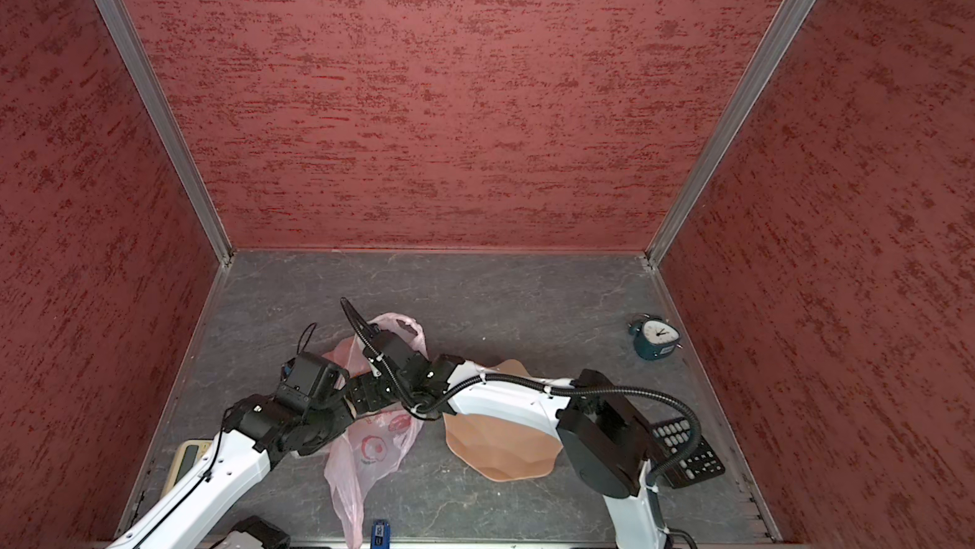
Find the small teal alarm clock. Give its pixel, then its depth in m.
(655, 338), 1.018 m
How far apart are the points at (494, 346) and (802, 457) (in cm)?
58.8
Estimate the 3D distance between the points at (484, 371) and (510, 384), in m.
0.050
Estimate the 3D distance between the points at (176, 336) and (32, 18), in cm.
62.8
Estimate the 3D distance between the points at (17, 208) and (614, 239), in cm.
126.2
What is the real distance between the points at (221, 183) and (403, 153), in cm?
45.9
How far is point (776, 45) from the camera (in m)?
0.840
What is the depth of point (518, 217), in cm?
118.0
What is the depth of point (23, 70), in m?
0.637
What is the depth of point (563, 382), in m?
0.546
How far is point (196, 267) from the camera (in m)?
1.140
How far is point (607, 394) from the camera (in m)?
0.529
